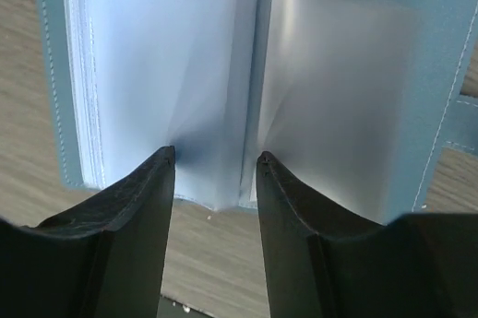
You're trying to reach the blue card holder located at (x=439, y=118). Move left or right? right
